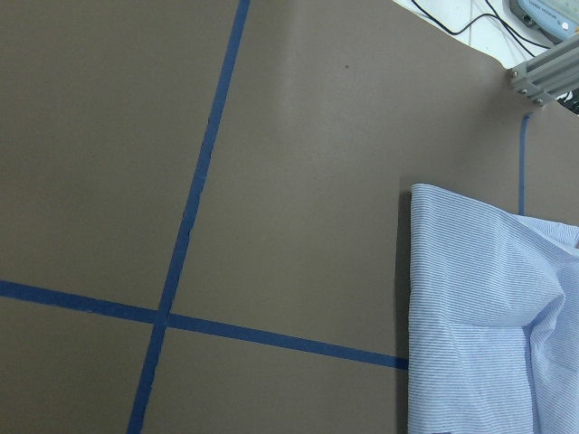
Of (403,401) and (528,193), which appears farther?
(528,193)

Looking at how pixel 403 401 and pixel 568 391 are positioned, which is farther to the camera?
pixel 568 391

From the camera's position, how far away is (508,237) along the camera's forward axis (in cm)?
50.0

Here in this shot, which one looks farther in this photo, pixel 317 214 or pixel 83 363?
pixel 317 214

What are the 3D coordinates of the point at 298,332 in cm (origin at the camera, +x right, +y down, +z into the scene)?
(0.7, 9.6, 35.8)

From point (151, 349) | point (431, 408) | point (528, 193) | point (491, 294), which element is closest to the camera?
point (151, 349)

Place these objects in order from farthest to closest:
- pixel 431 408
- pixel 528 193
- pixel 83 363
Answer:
pixel 528 193 > pixel 431 408 > pixel 83 363

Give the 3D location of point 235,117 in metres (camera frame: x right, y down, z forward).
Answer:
(-0.048, -0.090, 0.371)

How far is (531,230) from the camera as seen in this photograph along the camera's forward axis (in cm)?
51.2

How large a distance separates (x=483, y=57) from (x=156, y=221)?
47.4 cm

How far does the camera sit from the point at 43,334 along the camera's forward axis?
0.908ft

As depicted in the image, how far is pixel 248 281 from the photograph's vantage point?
13.65 inches

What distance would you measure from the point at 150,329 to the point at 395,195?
10.62 inches

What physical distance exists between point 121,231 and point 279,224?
0.129 m

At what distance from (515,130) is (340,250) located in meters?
0.329

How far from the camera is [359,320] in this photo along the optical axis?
38.9cm

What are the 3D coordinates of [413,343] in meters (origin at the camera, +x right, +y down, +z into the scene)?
(0.117, 0.117, 0.399)

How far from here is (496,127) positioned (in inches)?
21.04

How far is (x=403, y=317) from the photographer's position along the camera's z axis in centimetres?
41.5

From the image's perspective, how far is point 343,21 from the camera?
0.452 m

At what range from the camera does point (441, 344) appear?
0.405 m

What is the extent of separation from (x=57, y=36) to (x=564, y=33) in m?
0.895

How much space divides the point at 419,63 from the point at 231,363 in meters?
0.392
